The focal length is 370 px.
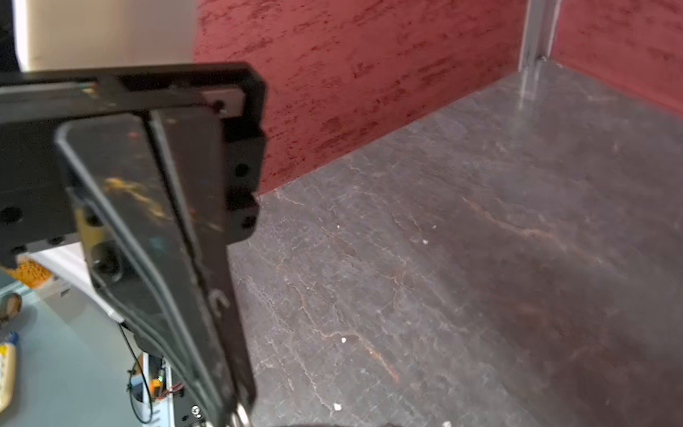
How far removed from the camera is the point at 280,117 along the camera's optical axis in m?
0.694

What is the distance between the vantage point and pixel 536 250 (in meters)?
0.524

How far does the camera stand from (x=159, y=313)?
0.106 metres

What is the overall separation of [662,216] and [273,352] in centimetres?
50.1

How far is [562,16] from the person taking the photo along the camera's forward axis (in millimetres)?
776

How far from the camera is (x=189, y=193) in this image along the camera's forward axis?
0.095 meters

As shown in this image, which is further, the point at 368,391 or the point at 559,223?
the point at 559,223

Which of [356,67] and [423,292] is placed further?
[356,67]

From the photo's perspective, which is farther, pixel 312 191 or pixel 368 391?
pixel 312 191

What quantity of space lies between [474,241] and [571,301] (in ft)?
0.410

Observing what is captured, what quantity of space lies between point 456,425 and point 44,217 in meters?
0.415

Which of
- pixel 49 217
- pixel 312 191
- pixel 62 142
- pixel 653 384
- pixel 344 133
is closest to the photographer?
pixel 62 142

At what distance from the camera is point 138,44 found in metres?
0.107

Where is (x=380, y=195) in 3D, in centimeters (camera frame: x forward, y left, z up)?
(64.4, -5.8, 2.6)

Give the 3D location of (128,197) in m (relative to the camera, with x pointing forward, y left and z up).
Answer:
(0.086, 0.054, 0.004)

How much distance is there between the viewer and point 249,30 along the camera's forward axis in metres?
0.588

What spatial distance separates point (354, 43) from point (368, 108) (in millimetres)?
123

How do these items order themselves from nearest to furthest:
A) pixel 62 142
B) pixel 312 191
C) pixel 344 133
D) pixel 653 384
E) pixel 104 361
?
pixel 62 142, pixel 653 384, pixel 104 361, pixel 312 191, pixel 344 133

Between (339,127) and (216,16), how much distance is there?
0.984ft

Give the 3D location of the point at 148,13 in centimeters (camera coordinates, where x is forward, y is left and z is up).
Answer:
(10.0, 5.5, 5.3)

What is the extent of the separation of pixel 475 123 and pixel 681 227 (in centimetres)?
30.7

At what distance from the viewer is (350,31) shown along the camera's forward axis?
66.2cm

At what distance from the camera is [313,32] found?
63.6 centimetres
